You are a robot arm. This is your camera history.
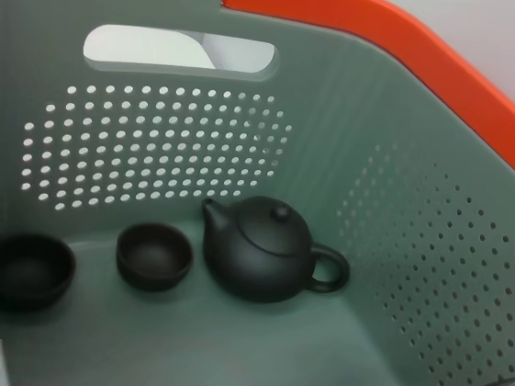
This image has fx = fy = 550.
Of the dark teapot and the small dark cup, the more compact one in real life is the small dark cup.
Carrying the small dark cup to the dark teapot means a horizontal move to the right in the frame.
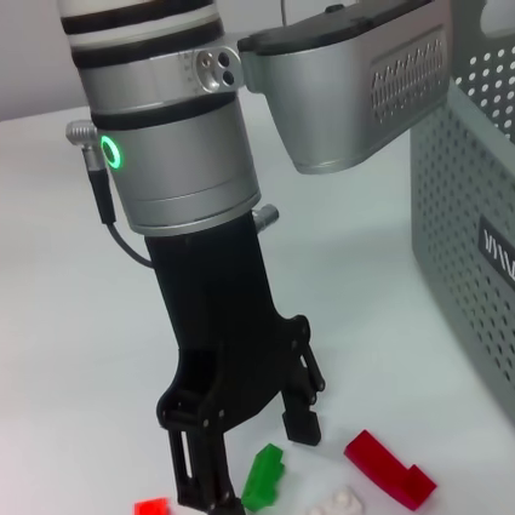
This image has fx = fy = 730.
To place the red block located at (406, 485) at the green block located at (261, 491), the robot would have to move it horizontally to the left in the image.
